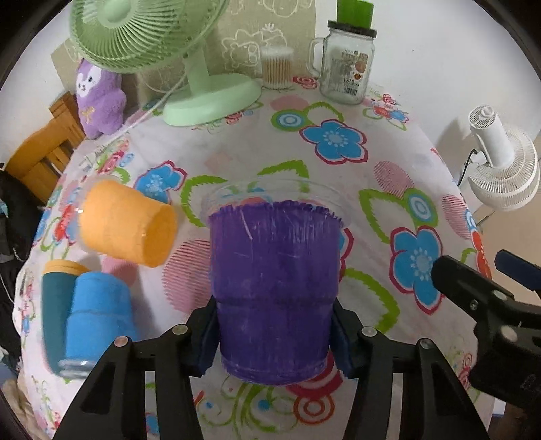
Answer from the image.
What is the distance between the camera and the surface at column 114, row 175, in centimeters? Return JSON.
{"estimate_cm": 22.7}
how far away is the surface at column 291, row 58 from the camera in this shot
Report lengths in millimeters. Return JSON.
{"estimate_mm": 255}
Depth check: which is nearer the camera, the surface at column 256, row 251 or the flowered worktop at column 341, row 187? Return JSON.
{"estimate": "surface at column 256, row 251"}
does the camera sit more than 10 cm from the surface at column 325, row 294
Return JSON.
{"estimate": false}
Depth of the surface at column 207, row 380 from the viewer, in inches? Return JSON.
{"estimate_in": 4.8}
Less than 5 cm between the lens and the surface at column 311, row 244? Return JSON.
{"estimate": false}
